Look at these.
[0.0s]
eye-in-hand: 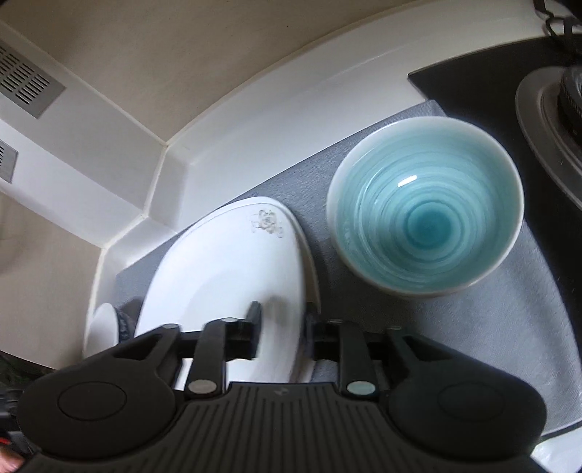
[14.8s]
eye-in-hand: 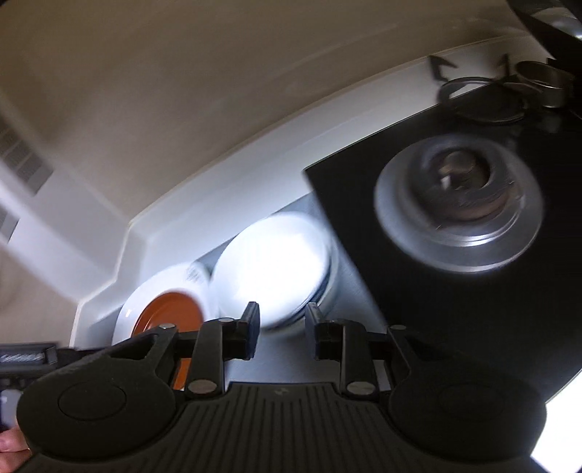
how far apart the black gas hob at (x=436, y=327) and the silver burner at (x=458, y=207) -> about 4.2 inches
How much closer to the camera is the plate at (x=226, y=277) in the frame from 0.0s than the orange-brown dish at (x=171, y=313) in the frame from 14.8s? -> 4.9 inches
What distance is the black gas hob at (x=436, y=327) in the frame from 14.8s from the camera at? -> about 7.4 inches
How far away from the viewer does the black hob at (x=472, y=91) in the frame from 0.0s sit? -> about 7.1 inches
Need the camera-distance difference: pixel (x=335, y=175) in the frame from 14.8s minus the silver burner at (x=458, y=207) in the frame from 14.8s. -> about 6.0 inches
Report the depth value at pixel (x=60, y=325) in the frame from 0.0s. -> about 11.0 inches
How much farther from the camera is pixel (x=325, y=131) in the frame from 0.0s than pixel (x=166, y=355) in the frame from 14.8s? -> 7.9 inches
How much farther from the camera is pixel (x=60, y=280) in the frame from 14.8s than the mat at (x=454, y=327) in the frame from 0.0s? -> 9.6 inches
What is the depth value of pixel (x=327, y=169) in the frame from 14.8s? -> about 14.7 inches
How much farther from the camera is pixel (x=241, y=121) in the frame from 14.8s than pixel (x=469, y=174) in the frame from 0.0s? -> 10.6 inches
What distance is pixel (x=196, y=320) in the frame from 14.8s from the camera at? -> about 11.7 inches
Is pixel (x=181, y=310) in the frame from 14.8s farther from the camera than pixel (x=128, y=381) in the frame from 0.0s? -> yes
